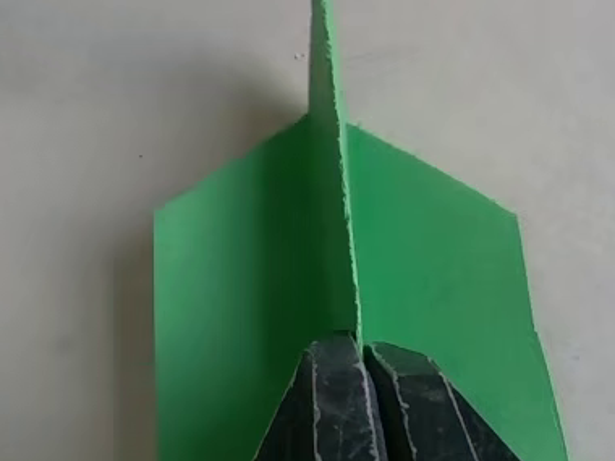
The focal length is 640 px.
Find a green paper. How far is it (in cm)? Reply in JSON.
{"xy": [279, 215], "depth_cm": 15.0}
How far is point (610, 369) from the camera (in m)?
0.130
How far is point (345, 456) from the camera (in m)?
0.065
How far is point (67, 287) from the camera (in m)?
0.146
